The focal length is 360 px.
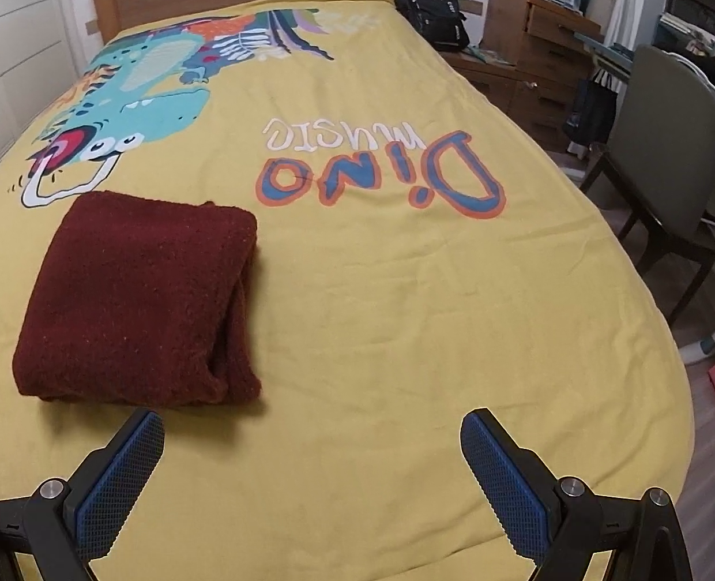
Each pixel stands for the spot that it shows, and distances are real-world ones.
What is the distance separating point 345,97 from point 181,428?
2.273 ft

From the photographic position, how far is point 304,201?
0.438 m

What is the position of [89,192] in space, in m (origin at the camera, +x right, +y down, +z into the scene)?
(-0.307, -0.120, 0.317)

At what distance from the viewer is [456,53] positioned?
4.546ft

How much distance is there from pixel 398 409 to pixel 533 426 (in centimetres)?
13.2

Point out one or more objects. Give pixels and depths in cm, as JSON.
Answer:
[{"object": "yellow dinosaur bedspread", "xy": [409, 328], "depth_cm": 34.0}, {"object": "dark red fuzzy sweater", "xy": [138, 305], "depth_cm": 25.3}]

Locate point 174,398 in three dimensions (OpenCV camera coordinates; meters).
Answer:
(-0.138, 0.082, 0.236)

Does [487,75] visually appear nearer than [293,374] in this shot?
No

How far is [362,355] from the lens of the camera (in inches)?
12.60

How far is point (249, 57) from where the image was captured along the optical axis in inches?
34.93

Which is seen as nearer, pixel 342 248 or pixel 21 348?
pixel 21 348

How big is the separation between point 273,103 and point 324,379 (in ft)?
1.922

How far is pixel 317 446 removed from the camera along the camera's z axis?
266mm

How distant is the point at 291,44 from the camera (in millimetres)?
970

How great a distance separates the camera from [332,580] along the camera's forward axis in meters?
0.201

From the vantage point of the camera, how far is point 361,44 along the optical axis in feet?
3.257

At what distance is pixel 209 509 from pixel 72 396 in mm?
188

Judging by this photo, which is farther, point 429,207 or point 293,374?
point 429,207
